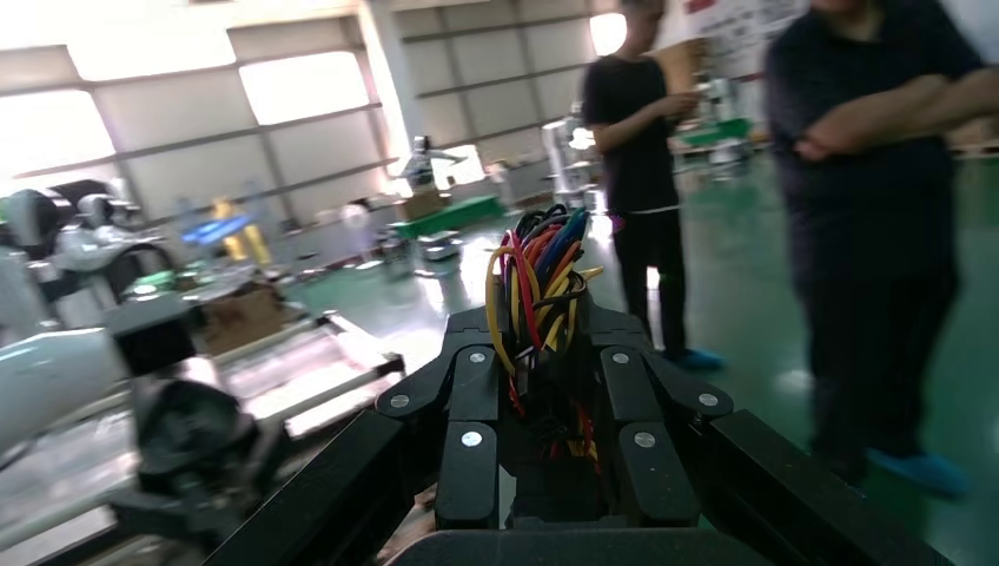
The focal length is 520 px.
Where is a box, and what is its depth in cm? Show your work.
Position in the image: (424, 203)
Opposite edges: (397, 213), (439, 198)
Size in the image = sqrt((439 - 397)^2 + (213 - 198)^2) = 45 px
Physical size: about 52.9 cm
Distance from the camera = focal length * physical size / size in the image = 520 * 52.9 / 45 = 611.3 cm
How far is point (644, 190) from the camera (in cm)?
222.8
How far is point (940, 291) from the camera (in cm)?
129.7
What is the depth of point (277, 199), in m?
6.276
